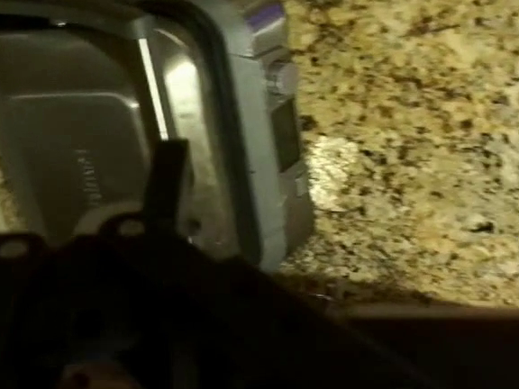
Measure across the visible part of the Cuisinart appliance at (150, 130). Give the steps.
True size ≈ 26.9 cm
Endpoints: (0, 147), (296, 115)
Apparent size = √((296 − 0)² + (147 − 115)²) = 298 px
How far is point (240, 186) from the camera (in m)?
0.590
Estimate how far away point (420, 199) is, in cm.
63.6
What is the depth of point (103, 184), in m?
0.569
